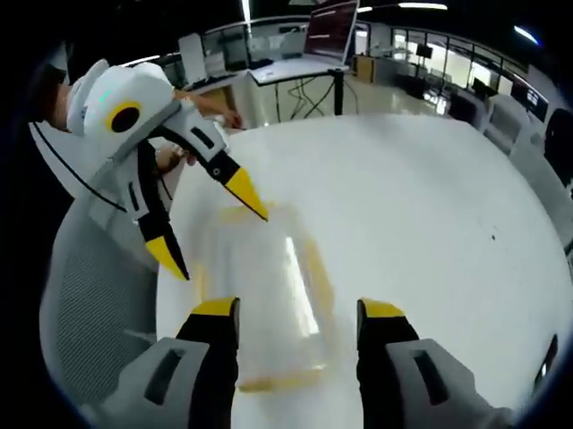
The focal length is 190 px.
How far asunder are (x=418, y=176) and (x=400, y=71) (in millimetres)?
4757

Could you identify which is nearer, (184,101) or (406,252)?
(184,101)

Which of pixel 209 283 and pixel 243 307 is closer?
pixel 243 307

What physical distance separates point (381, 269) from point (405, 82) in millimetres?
4967

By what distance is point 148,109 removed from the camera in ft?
0.28

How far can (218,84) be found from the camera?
1.40 m

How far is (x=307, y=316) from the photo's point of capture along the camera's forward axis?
0.19 m

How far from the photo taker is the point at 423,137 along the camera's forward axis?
418 mm

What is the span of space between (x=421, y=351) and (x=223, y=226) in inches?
11.15

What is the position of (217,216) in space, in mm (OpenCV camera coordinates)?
(-125, -1, 293)

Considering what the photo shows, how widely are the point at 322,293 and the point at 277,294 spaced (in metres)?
0.05

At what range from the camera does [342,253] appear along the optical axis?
0.769 ft

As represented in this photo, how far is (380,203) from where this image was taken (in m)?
0.28

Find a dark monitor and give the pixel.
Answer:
[329, 20]

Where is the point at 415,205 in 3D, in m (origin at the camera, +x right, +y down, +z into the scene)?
(0.204, -0.020, 0.271)

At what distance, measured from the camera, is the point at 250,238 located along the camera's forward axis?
26.2 centimetres

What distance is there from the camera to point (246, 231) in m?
0.27

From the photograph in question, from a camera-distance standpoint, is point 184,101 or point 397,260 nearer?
point 184,101
